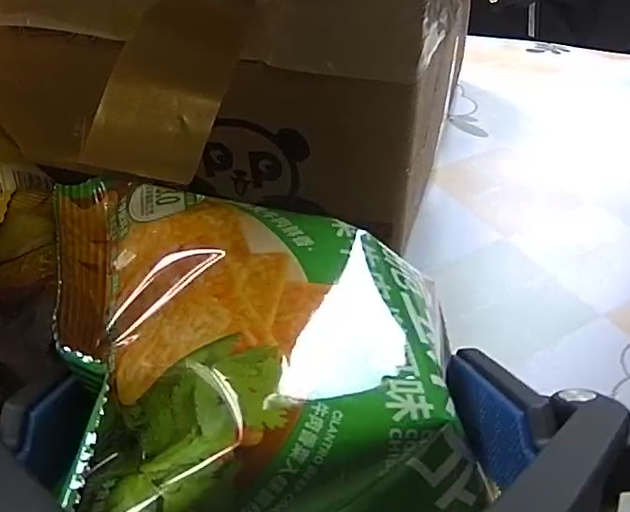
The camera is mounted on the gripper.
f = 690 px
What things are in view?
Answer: Snack bag, cardboard box, patterned tabletop, gripper jaws, part of a yellow package
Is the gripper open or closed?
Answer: Open, with its jaws apart around a bag
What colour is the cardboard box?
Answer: The cardboard box is brown.
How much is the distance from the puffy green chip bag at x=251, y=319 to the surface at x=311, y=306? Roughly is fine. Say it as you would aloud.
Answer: one centimetre
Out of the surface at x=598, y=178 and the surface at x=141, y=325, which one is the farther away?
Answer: the surface at x=598, y=178
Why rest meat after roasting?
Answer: Resting lets the juices settle so the meat stays moist when it is cut.
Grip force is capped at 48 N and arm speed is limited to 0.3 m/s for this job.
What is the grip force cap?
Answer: The grip force is capped at 48 N.
